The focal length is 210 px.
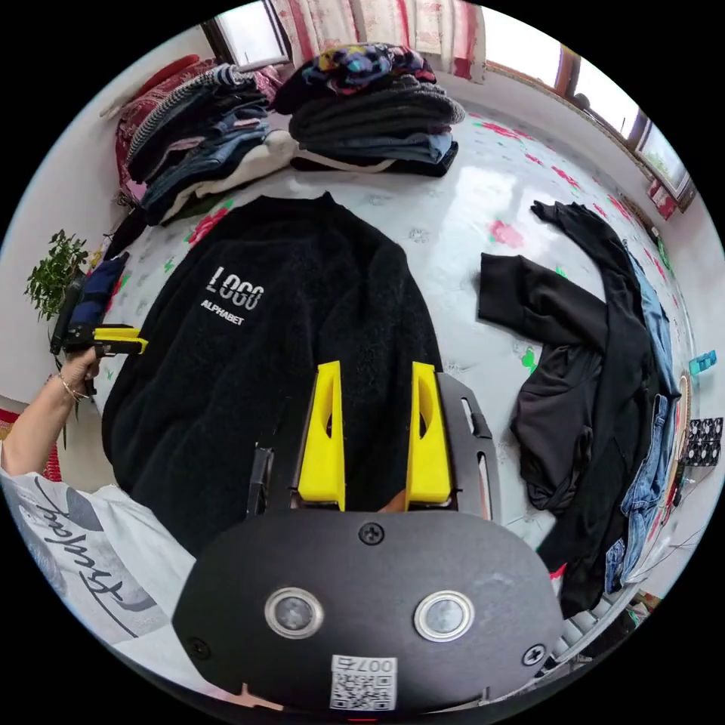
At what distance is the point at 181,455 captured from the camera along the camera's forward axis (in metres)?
0.268

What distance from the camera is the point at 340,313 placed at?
0.911ft

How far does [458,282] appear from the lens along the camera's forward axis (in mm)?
323

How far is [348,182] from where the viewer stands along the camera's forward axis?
0.407 metres

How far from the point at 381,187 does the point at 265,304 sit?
0.394 metres

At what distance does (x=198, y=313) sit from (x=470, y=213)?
59.6 cm

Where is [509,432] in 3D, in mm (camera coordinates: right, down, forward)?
(223, 95, 266)

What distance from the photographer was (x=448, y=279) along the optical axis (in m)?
0.325

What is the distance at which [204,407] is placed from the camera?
0.280m

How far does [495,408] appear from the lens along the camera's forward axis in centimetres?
27.5

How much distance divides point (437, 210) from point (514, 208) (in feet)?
0.796

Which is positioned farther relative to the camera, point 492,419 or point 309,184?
point 309,184

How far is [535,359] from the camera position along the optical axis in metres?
0.285

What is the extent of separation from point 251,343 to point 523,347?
1.436ft

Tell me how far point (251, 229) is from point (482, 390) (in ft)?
1.791

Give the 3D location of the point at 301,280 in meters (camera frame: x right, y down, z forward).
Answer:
(-0.099, -0.144, 0.317)

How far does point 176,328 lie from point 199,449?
23.7cm

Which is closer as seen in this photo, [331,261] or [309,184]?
[331,261]

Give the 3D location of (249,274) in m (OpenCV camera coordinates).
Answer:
(-0.205, -0.172, 0.330)

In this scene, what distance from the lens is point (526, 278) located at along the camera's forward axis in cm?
27.5
